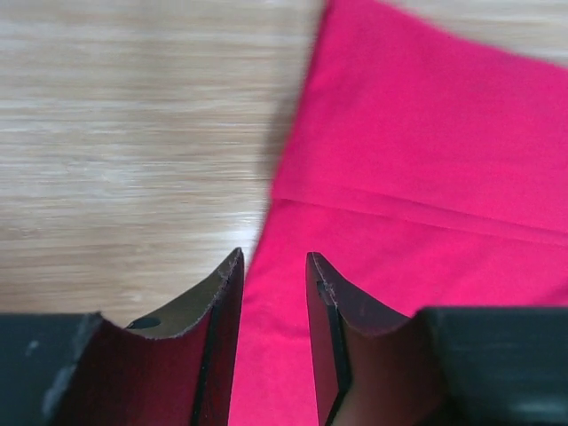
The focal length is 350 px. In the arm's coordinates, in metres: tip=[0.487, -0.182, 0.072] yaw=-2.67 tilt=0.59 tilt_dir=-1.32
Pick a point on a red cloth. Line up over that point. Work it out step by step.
Red cloth: at (422, 177)
Where the gripper would land: (263, 214)
Gap right in the picture ≈ 0.097 m
Gap up in the picture ≈ 0.021 m
Picture right, in the arm's axes = (cos(yaw), sin(yaw)) = (cos(-2.67), sin(-2.67)) = (-0.891, -0.454)
Picture up, in the arm's axes = (-sin(yaw), cos(yaw)) = (0.454, -0.891)
Move = gap right × picture right + gap up × picture up = 0.097 × (-0.891, -0.454) + 0.021 × (0.454, -0.891) = (-0.077, -0.063) m
Goal = tip + move = (0.487, -0.182) + (-0.077, -0.063) = (0.410, -0.245) m
Length of the move = √((-0.077)² + (-0.063)²) = 0.099 m
Lined up to begin with (within 0.02 m)? 0.099 ≥ 0.02, so no
